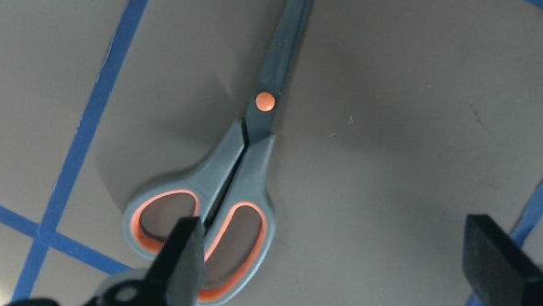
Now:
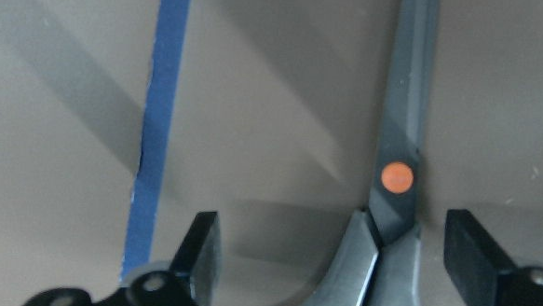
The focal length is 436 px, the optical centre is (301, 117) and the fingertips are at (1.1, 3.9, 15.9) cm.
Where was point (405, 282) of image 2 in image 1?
[257, 168]
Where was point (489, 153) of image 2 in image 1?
[326, 101]
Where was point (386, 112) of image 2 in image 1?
[267, 60]
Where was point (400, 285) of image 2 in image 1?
[253, 169]
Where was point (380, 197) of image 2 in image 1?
[252, 111]
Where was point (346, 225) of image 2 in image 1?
[229, 125]
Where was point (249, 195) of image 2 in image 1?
[173, 93]
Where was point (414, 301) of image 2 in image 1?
[260, 181]
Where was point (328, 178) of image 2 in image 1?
[224, 93]
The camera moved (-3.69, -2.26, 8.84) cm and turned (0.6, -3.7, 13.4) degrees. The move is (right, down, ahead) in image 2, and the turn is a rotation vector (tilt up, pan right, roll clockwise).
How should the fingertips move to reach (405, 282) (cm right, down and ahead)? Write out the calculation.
Match in image 1: (257, 168)
Lens distortion: small
Without the rotation = (257, 168) rotated by (-0.6, 3.7, -13.4) degrees = (298, 178)
Disparity in x = 298 - 405 = -107 px
Pixels from centre = 298 - 301 = -3 px
Depth = (focal length × move right - pixels from centre × move ahead) / disparity = (436 × (-3.69) - (-3) × 8.84) / (-107) = (-1608.84 - (-26.52)) / (-107) = -1582.32 / (-107) = 14.8 cm
Right of the camera = (x - centre x) × depth / focal length = (405 - 301) × 14.8 / 436 = 3.5 cm
Down from the camera = (y - centre y) × depth / focal length = (282 - 117) × 14.8 / 436 = 5.6 cm
From the fingertips = (right, down, depth) - fingertips = (3.5, 5.6, 14.8) - (1.1, 3.9, 15.9) = (2.4, 1.7, -1.1) cm
If I closed now, would that point be between the fingertips? maybe
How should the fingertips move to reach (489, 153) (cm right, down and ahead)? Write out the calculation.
Match in image 1: (326, 101)
Lens distortion: small
Without the rotation = (326, 101) rotated by (-0.6, 3.7, -13.4) degrees = (350, 97)
Disparity in x = 350 - 489 = -139 px
Pixels from centre = 350 - 301 = 49 px
Depth = (focal length × move right - pixels from centre × move ahead) / disparity = (436 × (-3.69) - 49 × 8.84) / (-139) = (-1608.84 - 433.16) / (-139) = -2042 / (-139) = 14.7 cm
Right of the camera = (x - centre x) × depth / focal length = (489 - 301) × 14.7 / 436 = 6.3 cm
Down from the camera = (y - centre y) × depth / focal length = (153 - 117) × 14.7 / 436 = 1.2 cm
From the fingertips = (right, down, depth) - fingertips = (6.3, 1.2, 14.7) - (1.1, 3.9, 15.9) = (5.2, -2.7, -1.2) cm
If I closed now, would that point be between the fingertips? no
